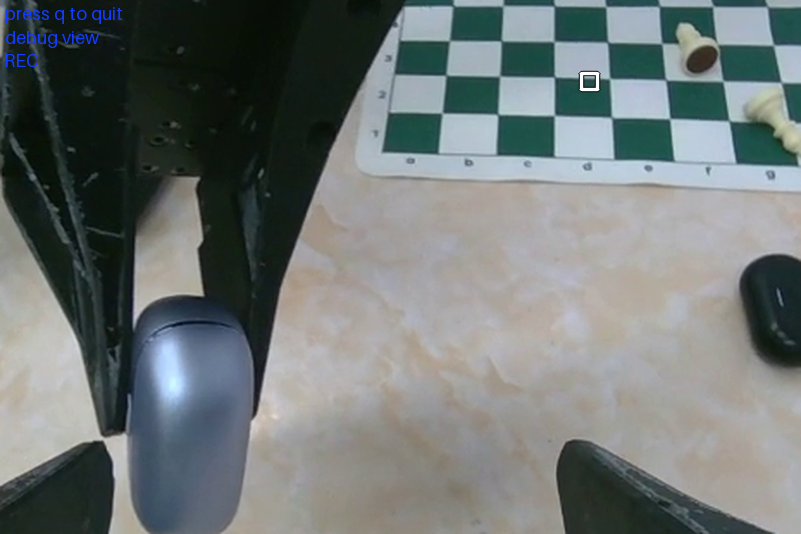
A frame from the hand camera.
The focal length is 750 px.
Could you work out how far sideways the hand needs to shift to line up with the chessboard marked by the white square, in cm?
17 right

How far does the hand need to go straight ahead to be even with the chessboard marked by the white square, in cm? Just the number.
39

